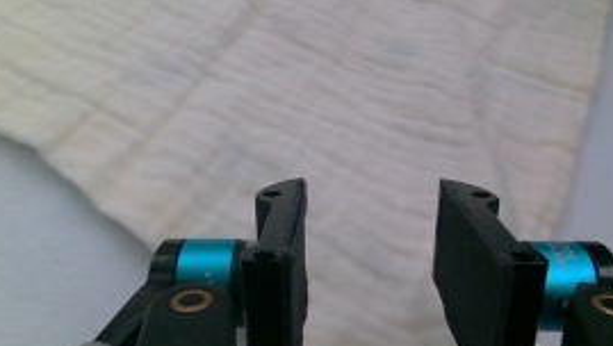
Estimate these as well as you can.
Could you check if the spot at pixel [402, 224] is closer to the camera than 9 cm? Return a boolean. false
Looking at this photo, what's the depth of the spot at pixel [10, 167]? Tell me briefly. Approximately 15.5 cm.
What's the depth to the spot at pixel [219, 5]? Tell me briefly. It's about 20.9 cm away.
Tell me how far into the scene the spot at pixel [420, 71] sits, measured from the camera. Tell me briefly. Depth: 19.6 cm.
Find the depth of the spot at pixel [92, 317]. Tell me briefly. Roughly 13.0 cm.
Estimate how far the spot at pixel [568, 99] lies from the spot at pixel [92, 317] in the physical scene. Tell me briefly. roughly 18.5 cm
How far is the spot at pixel [568, 99] from where the picture was taken? Tell me briefly. It's 19.4 cm away.
